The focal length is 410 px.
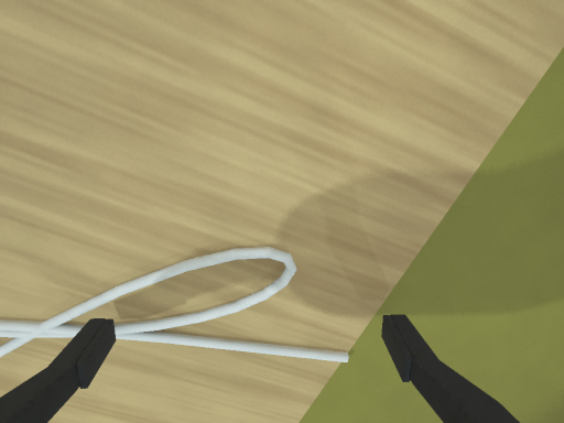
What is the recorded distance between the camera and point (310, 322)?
6.56 inches

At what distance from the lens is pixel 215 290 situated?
15.8 cm

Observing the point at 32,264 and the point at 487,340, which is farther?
the point at 487,340

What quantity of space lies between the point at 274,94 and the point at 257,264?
6.2cm

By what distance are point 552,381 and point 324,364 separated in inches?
4.19

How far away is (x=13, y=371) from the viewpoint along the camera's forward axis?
0.570ft

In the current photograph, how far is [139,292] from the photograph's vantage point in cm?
15.7

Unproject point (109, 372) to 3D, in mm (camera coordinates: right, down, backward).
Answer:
(-74, 69, -176)

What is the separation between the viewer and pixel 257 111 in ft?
0.417

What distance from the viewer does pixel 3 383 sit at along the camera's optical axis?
17.7 centimetres

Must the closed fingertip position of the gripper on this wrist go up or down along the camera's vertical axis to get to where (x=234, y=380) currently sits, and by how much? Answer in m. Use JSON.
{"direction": "down", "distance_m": 0.031}

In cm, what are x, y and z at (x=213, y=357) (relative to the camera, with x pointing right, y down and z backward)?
(-2.9, 6.1, -17.4)

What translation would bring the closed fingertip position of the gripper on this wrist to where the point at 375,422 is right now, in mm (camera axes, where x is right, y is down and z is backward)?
(56, 58, -43)

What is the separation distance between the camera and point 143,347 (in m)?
0.170

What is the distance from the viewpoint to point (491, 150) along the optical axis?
0.136 meters

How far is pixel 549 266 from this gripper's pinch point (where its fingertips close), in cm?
11.7

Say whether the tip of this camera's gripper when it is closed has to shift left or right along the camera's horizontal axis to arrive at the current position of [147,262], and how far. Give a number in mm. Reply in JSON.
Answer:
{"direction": "left", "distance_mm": 37}

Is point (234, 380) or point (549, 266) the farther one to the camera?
point (234, 380)

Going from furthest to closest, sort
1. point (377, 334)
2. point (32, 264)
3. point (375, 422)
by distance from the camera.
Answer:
point (375, 422) > point (377, 334) > point (32, 264)

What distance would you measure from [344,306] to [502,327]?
6.9cm

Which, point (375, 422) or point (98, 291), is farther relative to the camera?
point (375, 422)

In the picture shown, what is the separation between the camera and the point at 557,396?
0.193 m

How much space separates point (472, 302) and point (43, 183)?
16.4 centimetres

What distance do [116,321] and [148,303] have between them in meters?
0.016

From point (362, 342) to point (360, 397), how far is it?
34mm

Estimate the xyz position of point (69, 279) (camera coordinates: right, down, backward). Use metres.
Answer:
(-0.079, 0.025, -0.153)

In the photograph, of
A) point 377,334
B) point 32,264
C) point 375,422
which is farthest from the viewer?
point 375,422
